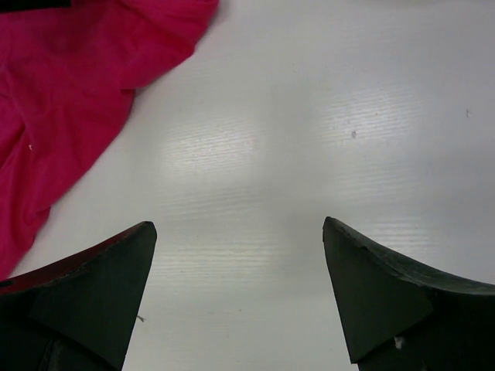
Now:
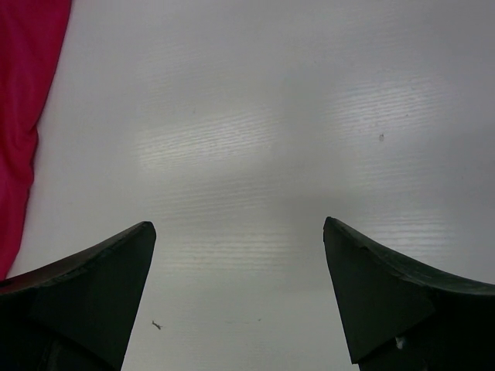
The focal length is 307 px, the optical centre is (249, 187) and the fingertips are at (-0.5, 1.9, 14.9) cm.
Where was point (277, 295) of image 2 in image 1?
[269, 298]
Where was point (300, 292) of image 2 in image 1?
[292, 295]
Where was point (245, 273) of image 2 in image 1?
[238, 275]
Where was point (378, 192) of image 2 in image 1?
[361, 197]
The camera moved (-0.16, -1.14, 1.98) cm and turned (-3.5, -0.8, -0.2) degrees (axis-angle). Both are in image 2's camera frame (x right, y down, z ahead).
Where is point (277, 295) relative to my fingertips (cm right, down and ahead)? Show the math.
In image 1: (269, 298)
Lens distortion: small
Without the rotation = (269, 298) rotated by (3.5, 0.8, 0.2) degrees = (273, 277)
Disparity in y = 277 - 295 = -18 px
Pixels from centre = 277 - 187 = 90 px
Depth = (focal length * move down - pixels from centre * move ahead) / disparity = (307 * (-1.14) - 90 * 1.98) / (-18) = (-349.98 - 178.2) / (-18) = -528.18 / (-18) = 29.3 cm
Right of the camera = (x - centre x) * depth / focal length = (277 - 249) * 29.3 / 307 = 2.7 cm
Down from the camera = (y - centre y) * depth / focal length = (295 - 187) * 29.3 / 307 = 10.3 cm
From the fingertips = (right, down, depth) - fingertips = (2.7, 10.3, 29.3) - (-0.5, 1.9, 14.9) = (3.2, 8.4, 14.4) cm
Between the fingers? no
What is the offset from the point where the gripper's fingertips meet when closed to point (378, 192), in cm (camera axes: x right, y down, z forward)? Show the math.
In image 1: (361, 197)
Lens distortion: small
Without the rotation = (361, 197) rotated by (3.5, 0.8, 0.2) degrees = (366, 179)
Disparity in y = 179 - 192 = -13 px
Pixels from centre = 179 - 187 = -8 px
Depth = (focal length * move down - pixels from centre * move ahead) / disparity = (307 * (-1.14) - (-8) * 1.98) / (-13) = (-349.98 - (-15.84)) / (-13) = -334.14 / (-13) = 25.7 cm
Right of the camera = (x - centre x) * depth / focal length = (378 - 249) * 25.7 / 307 = 10.8 cm
Down from the camera = (y - centre y) * depth / focal length = (192 - 187) * 25.7 / 307 = 0.4 cm
From the fingertips = (right, down, depth) - fingertips = (10.8, 0.4, 25.7) - (-0.5, 1.9, 14.9) = (11.3, -1.5, 10.8) cm
Between the fingers? no
